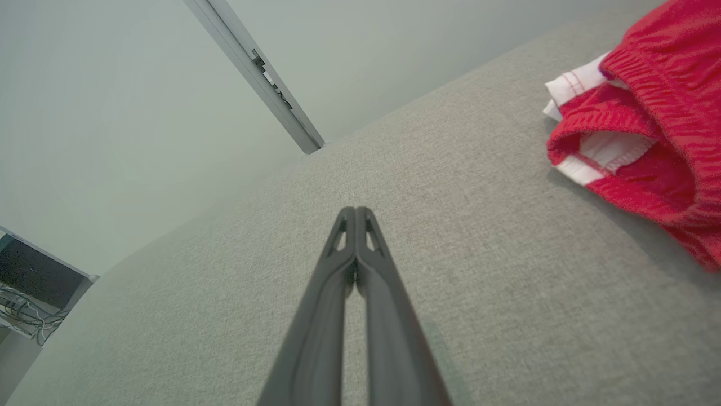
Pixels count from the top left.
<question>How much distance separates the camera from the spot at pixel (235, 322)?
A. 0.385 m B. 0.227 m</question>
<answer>B. 0.227 m</answer>
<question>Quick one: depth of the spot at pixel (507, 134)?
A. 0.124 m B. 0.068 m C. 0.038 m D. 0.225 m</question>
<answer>D. 0.225 m</answer>
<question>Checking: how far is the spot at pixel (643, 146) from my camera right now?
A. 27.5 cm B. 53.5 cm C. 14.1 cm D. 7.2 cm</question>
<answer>C. 14.1 cm</answer>
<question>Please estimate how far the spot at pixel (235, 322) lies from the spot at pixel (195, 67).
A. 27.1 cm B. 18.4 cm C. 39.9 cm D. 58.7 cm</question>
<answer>D. 58.7 cm</answer>
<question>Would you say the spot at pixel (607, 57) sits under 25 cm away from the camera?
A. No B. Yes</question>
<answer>B. Yes</answer>
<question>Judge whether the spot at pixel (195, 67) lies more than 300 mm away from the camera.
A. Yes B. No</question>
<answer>A. Yes</answer>
